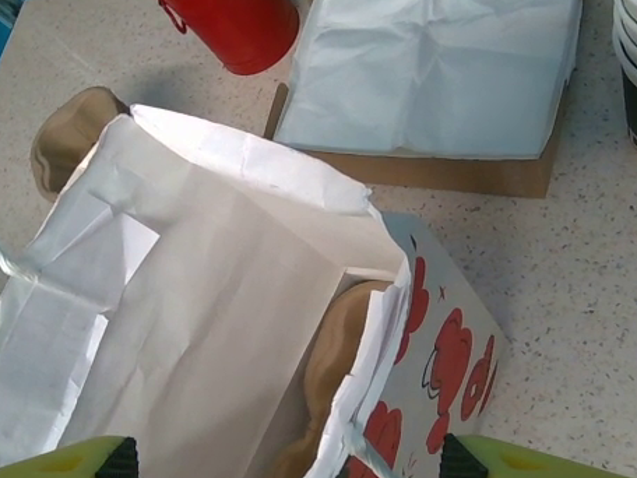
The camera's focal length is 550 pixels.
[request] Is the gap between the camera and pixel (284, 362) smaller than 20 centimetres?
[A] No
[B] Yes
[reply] [A]
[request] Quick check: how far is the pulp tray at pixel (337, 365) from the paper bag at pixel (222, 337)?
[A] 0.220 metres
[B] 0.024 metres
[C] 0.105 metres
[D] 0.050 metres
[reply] [C]
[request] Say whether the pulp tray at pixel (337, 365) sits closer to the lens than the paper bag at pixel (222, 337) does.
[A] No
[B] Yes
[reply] [A]
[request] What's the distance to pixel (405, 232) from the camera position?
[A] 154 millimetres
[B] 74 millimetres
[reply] [A]
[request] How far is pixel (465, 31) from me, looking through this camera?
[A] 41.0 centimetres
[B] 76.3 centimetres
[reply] [A]
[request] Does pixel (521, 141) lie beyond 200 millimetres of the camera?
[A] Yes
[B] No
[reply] [A]
